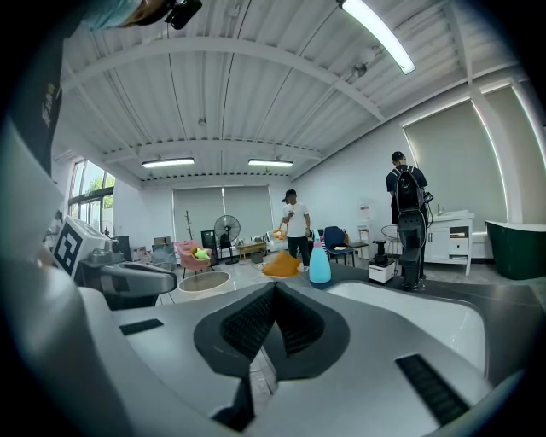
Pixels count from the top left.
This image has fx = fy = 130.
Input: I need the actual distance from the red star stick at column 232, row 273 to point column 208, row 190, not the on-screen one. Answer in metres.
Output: I don't see a red star stick.
Input: Depth of point column 269, row 255 from the viewer in metres?
Output: About 4.13 m
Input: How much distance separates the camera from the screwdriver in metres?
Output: This image doesn't seem to have a screwdriver in it.
